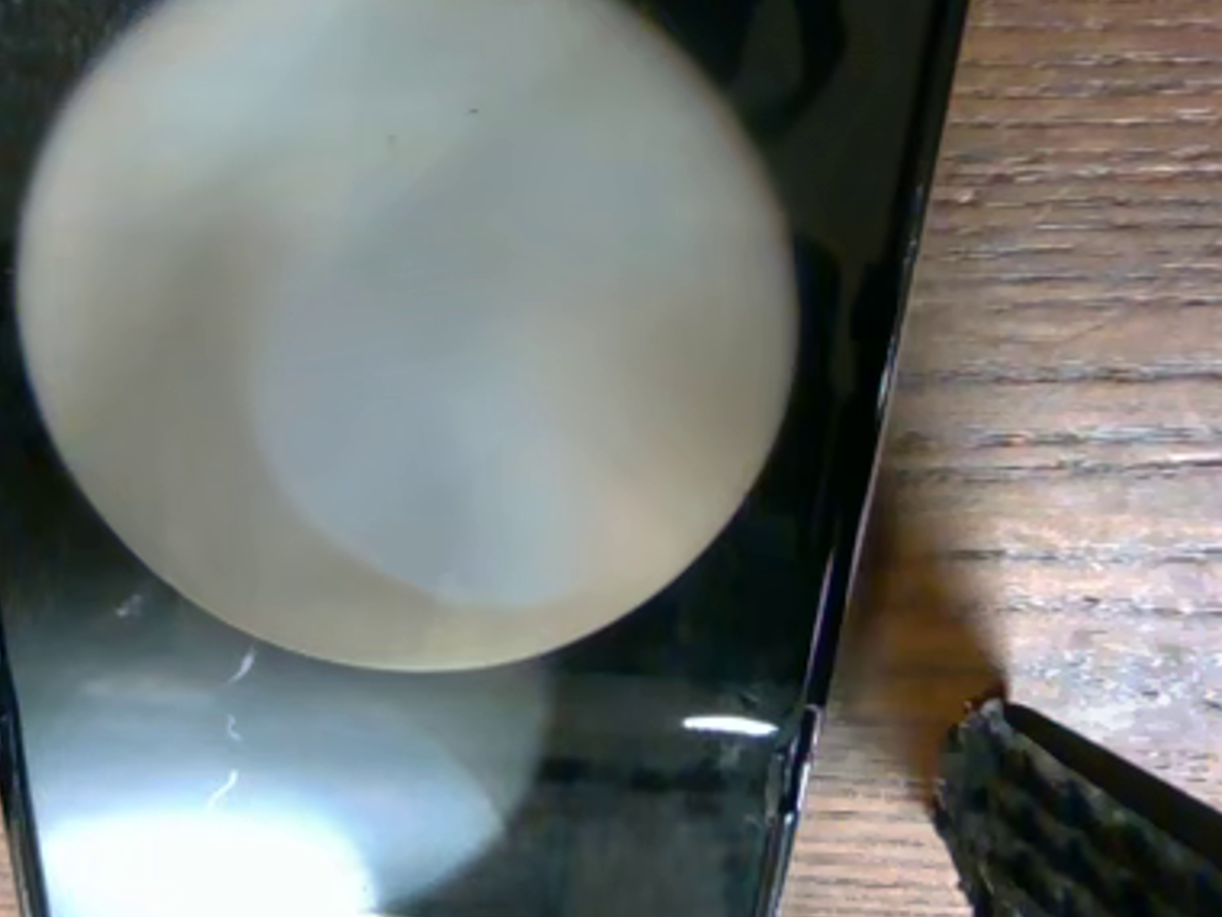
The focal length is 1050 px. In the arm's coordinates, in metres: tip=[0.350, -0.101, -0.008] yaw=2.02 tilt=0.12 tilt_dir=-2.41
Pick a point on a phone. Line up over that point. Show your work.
Phone: pixel (532, 809)
Where the gripper would land: (477, 742)
Offset right in the picture: about 0.006 m
Offset up in the picture: about -0.008 m
Picture right, in the arm's axes = (cos(yaw), sin(yaw)) = (cos(2.02), sin(2.02)) = (-0.434, 0.901)
Picture up, in the arm's axes = (-sin(yaw), cos(yaw)) = (-0.901, -0.434)
Move = offset right * picture right + offset up * picture up = 0.006 * (-0.434, 0.901) + (-0.008) * (-0.901, -0.434) = (0.005, 0.009) m
New position = tip + move = (0.350, -0.101) + (0.005, 0.009) = (0.355, -0.092) m
Length of the move = sqrt(0.005^2 + 0.009^2) = 0.010 m
Lined up already (within 0.02 m)? 0.010 < 0.02, so yes
